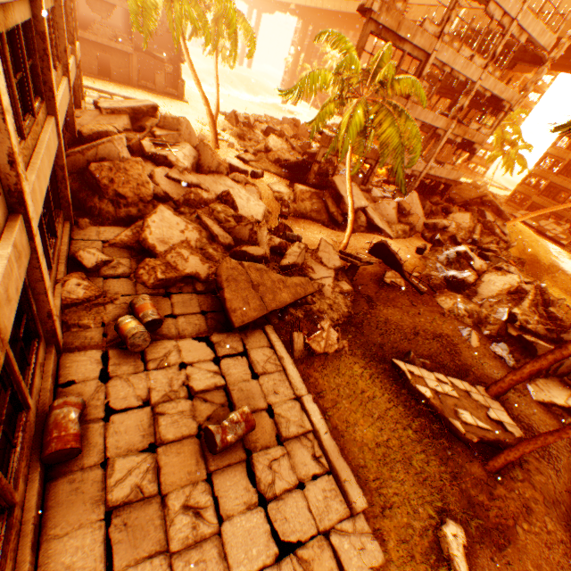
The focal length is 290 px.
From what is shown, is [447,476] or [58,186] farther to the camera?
[58,186]

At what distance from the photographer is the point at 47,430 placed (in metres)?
4.77

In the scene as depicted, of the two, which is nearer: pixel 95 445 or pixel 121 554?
pixel 121 554

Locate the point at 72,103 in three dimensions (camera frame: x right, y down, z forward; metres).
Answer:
(-8.25, -7.07, 11.07)

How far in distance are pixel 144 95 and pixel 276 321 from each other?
3115 centimetres

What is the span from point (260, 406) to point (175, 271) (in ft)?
16.4

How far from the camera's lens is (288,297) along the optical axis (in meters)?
9.52

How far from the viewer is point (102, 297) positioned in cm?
775

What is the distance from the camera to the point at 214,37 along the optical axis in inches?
922

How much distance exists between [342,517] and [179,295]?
22.5 feet

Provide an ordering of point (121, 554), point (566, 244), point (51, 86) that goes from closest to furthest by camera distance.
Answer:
point (121, 554), point (51, 86), point (566, 244)

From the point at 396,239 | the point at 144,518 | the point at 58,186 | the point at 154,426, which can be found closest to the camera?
the point at 144,518

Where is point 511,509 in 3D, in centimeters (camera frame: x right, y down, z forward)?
(594, 589, 749)

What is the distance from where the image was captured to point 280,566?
4801 millimetres

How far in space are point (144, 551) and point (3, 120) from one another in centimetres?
639

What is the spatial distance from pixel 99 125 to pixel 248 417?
1256 cm

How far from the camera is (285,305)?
926 centimetres

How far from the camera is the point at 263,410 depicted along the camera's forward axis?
679 centimetres

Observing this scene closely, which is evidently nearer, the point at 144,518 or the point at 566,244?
the point at 144,518

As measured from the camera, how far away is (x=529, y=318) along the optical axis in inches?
535

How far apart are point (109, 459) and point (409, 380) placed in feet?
27.9

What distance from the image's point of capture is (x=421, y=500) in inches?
258

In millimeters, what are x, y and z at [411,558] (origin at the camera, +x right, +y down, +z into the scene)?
(2496, 5389, 5645)
